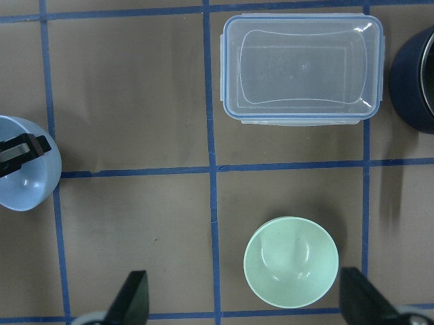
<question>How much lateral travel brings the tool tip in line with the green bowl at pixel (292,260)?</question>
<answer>104 millimeters to the right</answer>
